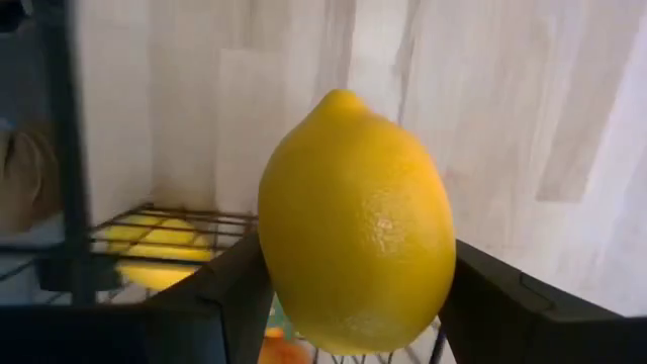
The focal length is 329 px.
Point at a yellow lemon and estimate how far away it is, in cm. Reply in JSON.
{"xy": [353, 223], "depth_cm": 6.7}
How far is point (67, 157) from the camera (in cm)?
22.4
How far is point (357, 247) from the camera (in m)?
0.07
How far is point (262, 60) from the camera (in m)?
0.23
